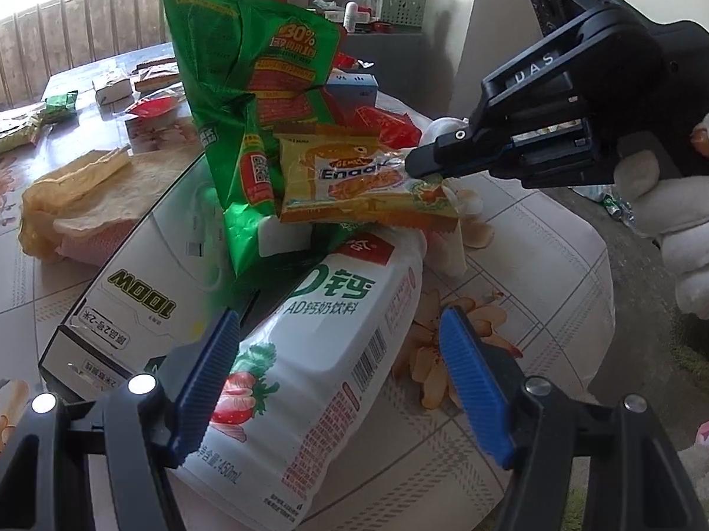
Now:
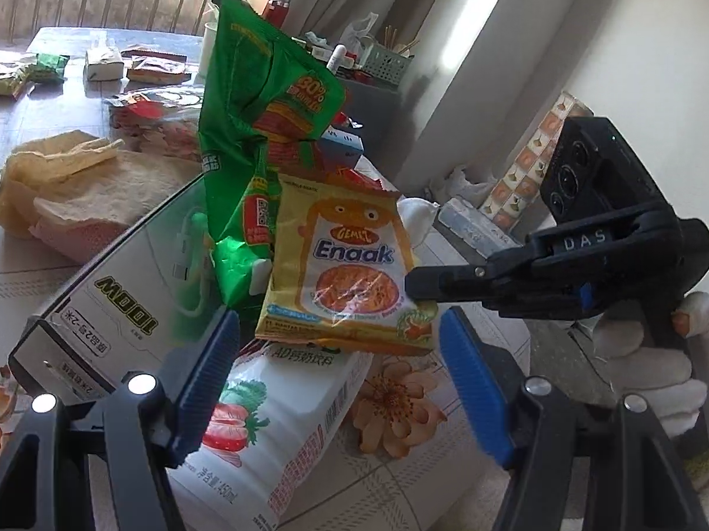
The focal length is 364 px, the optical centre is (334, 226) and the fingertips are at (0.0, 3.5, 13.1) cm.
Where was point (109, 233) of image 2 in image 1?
[124, 231]
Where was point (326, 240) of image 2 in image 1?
[328, 169]
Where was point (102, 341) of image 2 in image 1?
[120, 334]
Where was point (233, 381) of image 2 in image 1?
[244, 348]
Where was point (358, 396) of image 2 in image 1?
[407, 344]
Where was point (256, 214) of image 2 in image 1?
[253, 172]
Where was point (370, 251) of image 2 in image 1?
[369, 167]
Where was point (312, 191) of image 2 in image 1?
[303, 142]
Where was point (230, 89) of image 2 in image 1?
[195, 59]
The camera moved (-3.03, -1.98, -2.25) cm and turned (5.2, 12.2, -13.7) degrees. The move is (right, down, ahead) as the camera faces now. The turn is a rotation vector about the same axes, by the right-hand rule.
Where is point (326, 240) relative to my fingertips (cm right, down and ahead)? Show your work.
In image 1: (328, 169)
Lens distortion: small
Without the rotation = (328, 169) rotated by (-5.2, -12.2, 13.7) degrees = (260, 192)
Parallax in x = 260 - 326 = -66 px
Pixels from centre = 260 - 334 = -74 px
Depth = (focal length · move right - pixels from centre · move ahead) / parallax = (364 · (-3.03) - (-74) · (-2.25)) / (-66) = (-1102.92 - 166.5) / (-66) = -1269.42 / (-66) = 19.2 cm
Right of the camera = (x - centre x) · depth / focal length = (326 - 334) · 19.2 / 364 = -0.4 cm
Down from the camera = (y - centre y) · depth / focal length = (240 - 226) · 19.2 / 364 = 0.7 cm
From the fingertips = (right, down, depth) - fingertips = (-0.4, 0.7, 19.2) - (0.0, 3.5, 13.1) = (-0.4, -2.8, 6.1) cm
Between the fingers? no
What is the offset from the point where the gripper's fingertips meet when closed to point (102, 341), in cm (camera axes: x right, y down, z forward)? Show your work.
In image 1: (120, 334)
Lens distortion: significant, but it mostly cancels in the depth
Without the rotation = (120, 334) rotated by (-5.2, -12.2, 13.7) degrees = (-40, 318)
Parallax in x = -40 - 102 = -142 px
Pixels from centre = -40 - 334 = -374 px
Depth = (focal length · move right - pixels from centre · move ahead) / parallax = (364 · (-3.03) - (-374) · (-2.25)) / (-142) = (-1102.92 - 841.5) / (-142) = -1944.42 / (-142) = 13.7 cm
Right of the camera ≈ -10.8 cm
Down from the camera ≈ 5.4 cm
From the fingertips = (right, down, depth) - fingertips = (-10.8, 5.4, 13.7) - (0.0, 3.5, 13.1) = (-10.8, 1.9, 0.6) cm
Between the fingers? no
